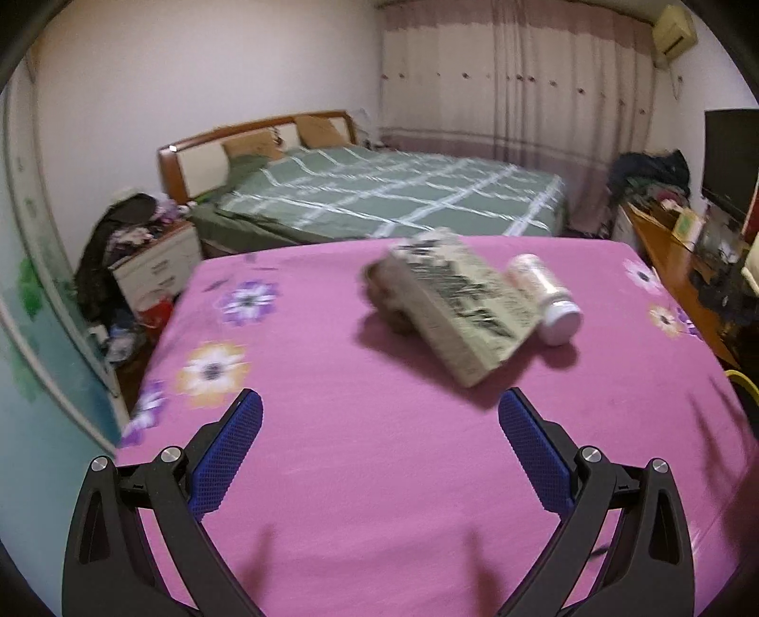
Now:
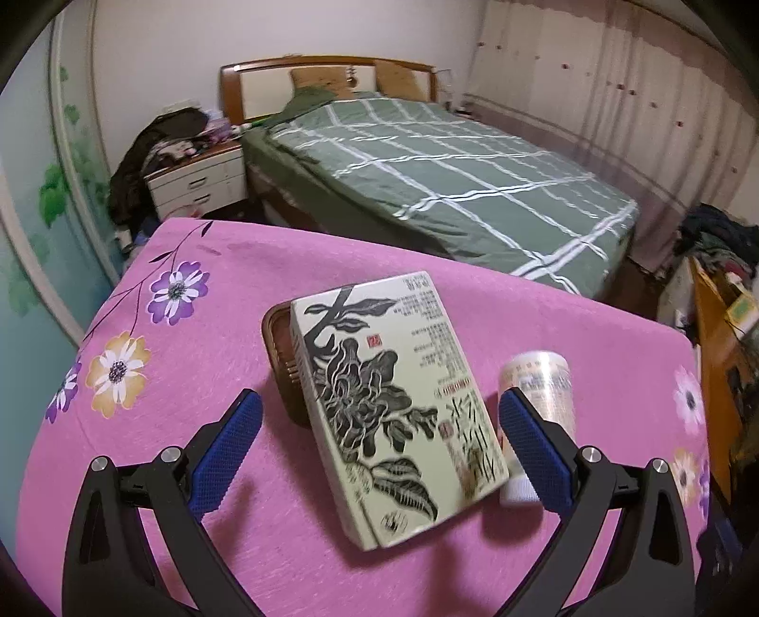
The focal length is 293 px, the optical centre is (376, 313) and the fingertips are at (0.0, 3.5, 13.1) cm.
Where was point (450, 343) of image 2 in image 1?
[475, 254]
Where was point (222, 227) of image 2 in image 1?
[265, 253]
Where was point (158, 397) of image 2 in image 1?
[272, 370]
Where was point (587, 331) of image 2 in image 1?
[547, 252]
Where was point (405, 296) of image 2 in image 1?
[444, 238]
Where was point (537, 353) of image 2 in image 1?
[521, 255]
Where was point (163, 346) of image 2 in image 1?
[258, 337]
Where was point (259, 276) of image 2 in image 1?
[323, 274]
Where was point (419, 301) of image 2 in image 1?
[451, 239]
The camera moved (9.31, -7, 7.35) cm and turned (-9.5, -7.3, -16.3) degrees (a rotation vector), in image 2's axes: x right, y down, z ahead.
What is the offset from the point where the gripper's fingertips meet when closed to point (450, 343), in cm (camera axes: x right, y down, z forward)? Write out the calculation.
Same point in image 1: (475, 254)
Lens distortion: small
With the camera's turn undone = (475, 254) rotated by (9.5, 7.3, 16.3) degrees = (545, 236)
Disparity in y = 236 − 343 = -107 px
Pixels from centre = 236 − 313 = -77 px
Depth = (focal length × move down − pixels from centre × move ahead) ÷ disparity = (293 × (-7) − (-77) × 7.35) ÷ (-107) = (-2051 − (-565.95)) ÷ (-107) = -1485.05 ÷ (-107) = 13.9 cm
Right of the camera = (x − centre x) × depth ÷ focal length = (450 − 376) × 13.9 ÷ 293 = 3.5 cm
Down from the camera = (y − centre y) × depth ÷ focal length = (343 − 313) × 13.9 ÷ 293 = 1.4 cm
Offset = (right, down, depth) − fingertips = (3.5, 1.4, 13.9) − (0.0, 3.5, 13.1) = (3.5, -2.1, 0.8) cm
Between the fingers? maybe
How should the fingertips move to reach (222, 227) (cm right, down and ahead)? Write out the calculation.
Same point in image 1: (265, 253)
Lens distortion: too large to triangulate
Depth by eye ≈ 25.5 cm
Right of the camera ≈ -15.4 cm
Down from the camera ≈ -8.6 cm
Offset = (right, down, depth) − fingertips = (-15.4, -8.6, 25.5) − (0.0, 3.5, 13.1) = (-15.4, -12.1, 12.4) cm
Between the fingers? no
